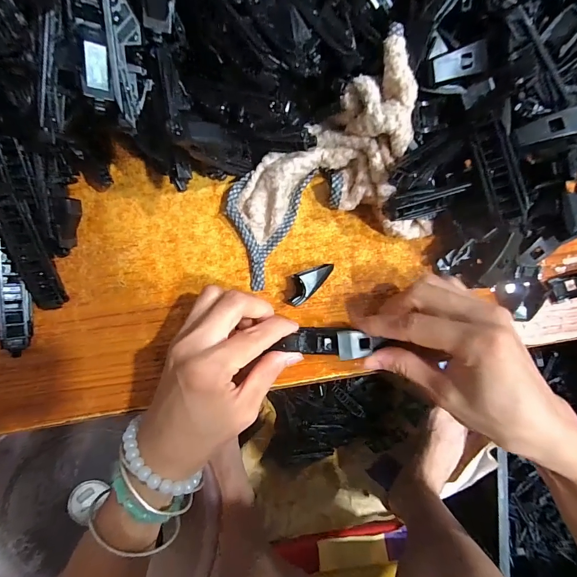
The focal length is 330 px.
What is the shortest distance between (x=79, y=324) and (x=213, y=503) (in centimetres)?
33.6

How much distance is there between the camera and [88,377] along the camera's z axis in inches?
9.19

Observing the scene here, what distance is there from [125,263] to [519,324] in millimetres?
296

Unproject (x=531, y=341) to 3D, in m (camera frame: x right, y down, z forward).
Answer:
(0.181, 0.040, 0.252)

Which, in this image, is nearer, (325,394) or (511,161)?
(511,161)

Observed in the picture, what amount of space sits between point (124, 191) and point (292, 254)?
135 mm

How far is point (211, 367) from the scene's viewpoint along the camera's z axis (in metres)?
0.18

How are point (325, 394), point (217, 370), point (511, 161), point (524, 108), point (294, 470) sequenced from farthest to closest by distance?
point (325, 394)
point (294, 470)
point (524, 108)
point (511, 161)
point (217, 370)

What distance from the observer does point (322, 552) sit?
18.96 inches

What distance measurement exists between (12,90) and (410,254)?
277 millimetres

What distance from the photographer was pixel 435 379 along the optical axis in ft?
0.66

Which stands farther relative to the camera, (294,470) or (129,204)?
(294,470)

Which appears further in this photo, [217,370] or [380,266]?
[380,266]

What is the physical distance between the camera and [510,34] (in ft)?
0.68

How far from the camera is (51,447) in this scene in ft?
1.64

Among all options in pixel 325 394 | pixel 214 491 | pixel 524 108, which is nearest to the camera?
pixel 524 108

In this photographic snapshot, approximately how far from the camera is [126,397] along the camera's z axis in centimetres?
23.3

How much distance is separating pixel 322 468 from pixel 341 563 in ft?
0.41

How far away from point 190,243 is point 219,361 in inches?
4.07

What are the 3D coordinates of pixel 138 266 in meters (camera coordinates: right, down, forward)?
(-0.111, -0.016, 0.245)

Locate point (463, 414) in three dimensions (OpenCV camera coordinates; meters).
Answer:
(0.100, 0.073, 0.191)

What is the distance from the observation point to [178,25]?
8.30 inches

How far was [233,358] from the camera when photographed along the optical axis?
192mm
